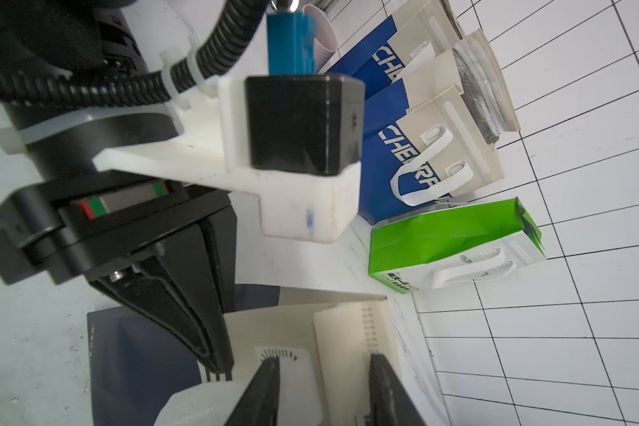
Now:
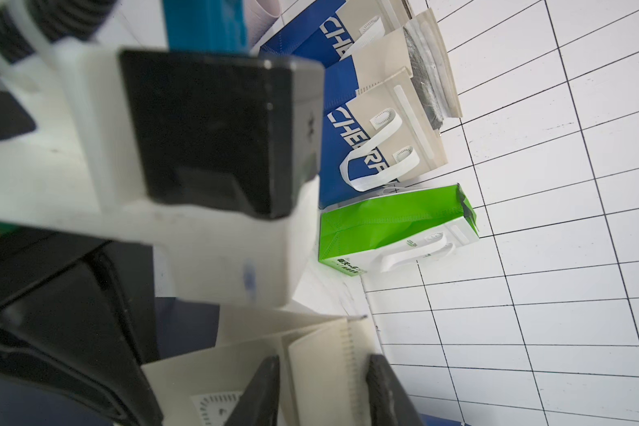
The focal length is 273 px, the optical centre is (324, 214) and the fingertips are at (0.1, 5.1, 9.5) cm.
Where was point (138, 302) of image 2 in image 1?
[225, 265]
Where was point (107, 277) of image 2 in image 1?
[209, 238]
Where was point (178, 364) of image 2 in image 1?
[249, 316]
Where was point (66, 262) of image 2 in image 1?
[190, 220]
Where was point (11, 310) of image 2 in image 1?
[159, 244]
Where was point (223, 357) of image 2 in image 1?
[281, 317]
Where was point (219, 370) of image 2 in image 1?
[277, 328]
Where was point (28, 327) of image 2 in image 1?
[166, 260]
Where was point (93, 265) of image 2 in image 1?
[202, 228]
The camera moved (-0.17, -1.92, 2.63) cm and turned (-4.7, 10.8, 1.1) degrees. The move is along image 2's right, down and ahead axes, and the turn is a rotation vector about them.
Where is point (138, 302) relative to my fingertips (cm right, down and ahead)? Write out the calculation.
Match in image 1: (225, 265)
Lens distortion: small
Corrected for the turn = (225, 265) rotated by (4.7, -10.8, -1.1) degrees = (164, 248)
Parallax in y = 248 - 302 = -54 px
Pixels from centre = 248 - 214 = 34 px
Depth = (focal length × move down - pixels from centre × move ahead) / parallax = (273 × (-1.92) - 34 × 2.63) / (-54) = (-524.16 - 89.42) / (-54) = -613.58 / (-54) = 11.4 cm
Right of the camera ≈ -7.8 cm
Down from the camera ≈ 3.4 cm
From the fingertips = (right, down, depth) - fingertips = (-7.8, 3.4, 11.4) - (0.1, 5.1, 9.5) = (-7.9, -1.7, 1.9) cm
Would the fingertips close on that exact spot? no
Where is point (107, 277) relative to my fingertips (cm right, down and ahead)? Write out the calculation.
Match in image 1: (209, 238)
Lens distortion: small
Corrected for the turn = (209, 238) rotated by (4.7, -10.8, -1.1) degrees = (143, 220)
Parallax in y = 220 - 277 = -57 px
Pixels from centre = 220 - 214 = 6 px
Depth = (focal length × move down - pixels from centre × move ahead) / parallax = (273 × (-1.92) - 6 × 2.63) / (-57) = (-524.16 - 15.78) / (-57) = -539.94 / (-57) = 9.5 cm
Right of the camera ≈ -7.6 cm
Down from the camera ≈ 2.0 cm
From the fingertips = (right, down, depth) - fingertips = (-7.6, 2.0, 9.5) - (0.1, 5.1, 9.5) = (-7.7, -3.1, 0.0) cm
Would the fingertips close on that exact spot? no
